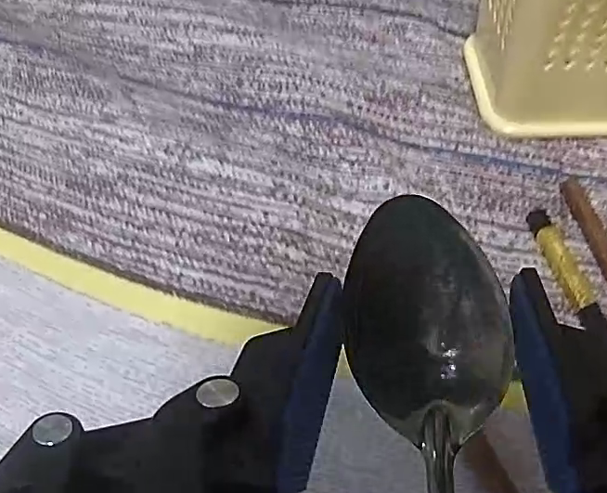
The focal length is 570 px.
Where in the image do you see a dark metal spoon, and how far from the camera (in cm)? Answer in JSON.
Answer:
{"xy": [428, 325], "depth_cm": 10.9}

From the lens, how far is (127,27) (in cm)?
25.4

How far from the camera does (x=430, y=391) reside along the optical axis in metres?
0.108

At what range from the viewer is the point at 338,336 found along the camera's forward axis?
0.121 meters

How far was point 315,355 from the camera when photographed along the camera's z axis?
9.9 centimetres

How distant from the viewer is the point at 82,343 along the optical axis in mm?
179

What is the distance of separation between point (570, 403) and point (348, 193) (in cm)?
13.8

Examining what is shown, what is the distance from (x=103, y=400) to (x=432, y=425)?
0.110 meters

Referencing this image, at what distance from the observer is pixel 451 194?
0.202 meters

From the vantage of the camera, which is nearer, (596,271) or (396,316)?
(396,316)

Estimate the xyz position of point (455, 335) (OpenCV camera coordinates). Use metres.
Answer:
(0.029, 0.018, 0.107)

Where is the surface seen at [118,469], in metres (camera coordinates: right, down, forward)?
(-0.028, 0.033, 0.075)

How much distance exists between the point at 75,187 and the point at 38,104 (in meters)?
0.053

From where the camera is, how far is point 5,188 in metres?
0.211

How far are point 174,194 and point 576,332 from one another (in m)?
0.154

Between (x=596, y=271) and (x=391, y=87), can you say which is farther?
(x=391, y=87)

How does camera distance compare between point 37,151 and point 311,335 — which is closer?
point 311,335

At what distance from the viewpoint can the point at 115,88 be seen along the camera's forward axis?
9.17 inches
